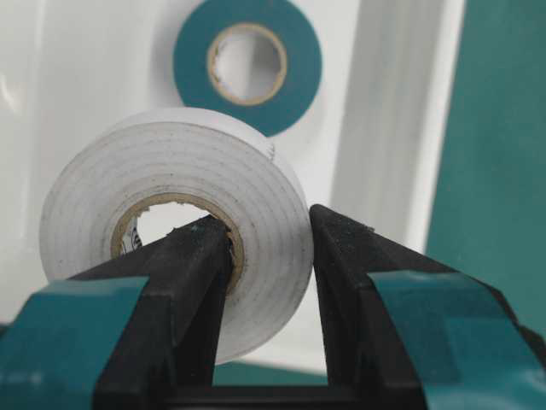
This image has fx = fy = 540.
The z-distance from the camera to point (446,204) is 281 millimeters.
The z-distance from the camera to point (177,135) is 128 millimeters.
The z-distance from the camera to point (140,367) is 70 millimeters.
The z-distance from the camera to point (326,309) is 127 millimeters.
